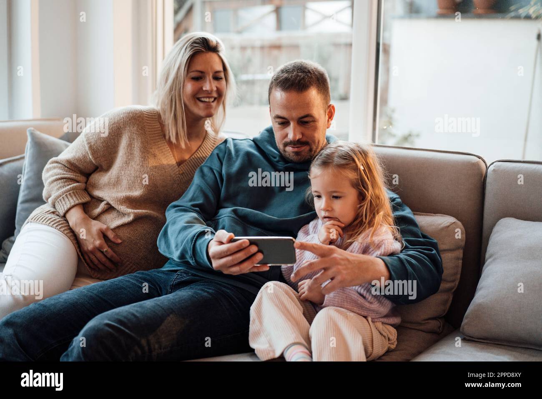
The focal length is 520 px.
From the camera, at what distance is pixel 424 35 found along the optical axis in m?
2.25

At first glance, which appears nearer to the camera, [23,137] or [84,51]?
[23,137]

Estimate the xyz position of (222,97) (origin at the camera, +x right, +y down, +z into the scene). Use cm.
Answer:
(-19, -40, 206)

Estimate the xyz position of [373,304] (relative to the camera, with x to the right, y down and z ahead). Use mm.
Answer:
(278, 285, 1412)

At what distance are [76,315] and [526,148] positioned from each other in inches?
70.6

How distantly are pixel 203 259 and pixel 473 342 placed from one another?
2.61 feet

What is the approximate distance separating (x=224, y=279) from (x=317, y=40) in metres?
1.42

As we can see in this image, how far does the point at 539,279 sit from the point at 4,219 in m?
1.92

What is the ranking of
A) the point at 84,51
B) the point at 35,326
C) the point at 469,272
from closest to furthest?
the point at 35,326 < the point at 469,272 < the point at 84,51

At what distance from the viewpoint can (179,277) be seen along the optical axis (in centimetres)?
160

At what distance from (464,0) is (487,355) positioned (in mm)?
1482

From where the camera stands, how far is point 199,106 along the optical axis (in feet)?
6.44

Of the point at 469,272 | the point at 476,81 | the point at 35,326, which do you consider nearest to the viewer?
the point at 35,326

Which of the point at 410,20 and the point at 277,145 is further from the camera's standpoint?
the point at 410,20

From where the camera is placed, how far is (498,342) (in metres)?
1.44

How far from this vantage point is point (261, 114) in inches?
106

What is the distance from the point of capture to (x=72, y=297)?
1.51 metres

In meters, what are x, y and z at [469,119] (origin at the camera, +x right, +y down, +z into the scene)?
(0.84, -0.34, 2.20)

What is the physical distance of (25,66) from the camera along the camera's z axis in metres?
2.60

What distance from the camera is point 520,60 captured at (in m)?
2.07

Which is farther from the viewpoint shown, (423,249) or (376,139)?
(376,139)

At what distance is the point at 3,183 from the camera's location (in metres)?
2.08

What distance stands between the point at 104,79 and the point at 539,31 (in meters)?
2.05
